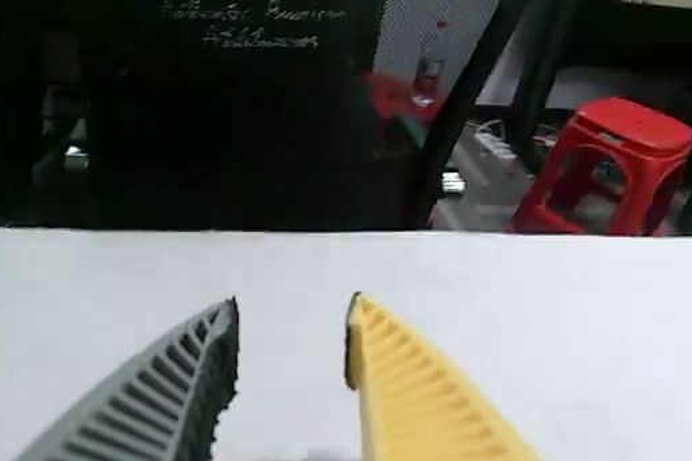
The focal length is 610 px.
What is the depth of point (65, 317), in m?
0.42
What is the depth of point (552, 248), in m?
0.55
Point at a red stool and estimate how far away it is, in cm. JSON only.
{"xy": [650, 146], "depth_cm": 155.3}
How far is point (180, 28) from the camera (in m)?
0.59
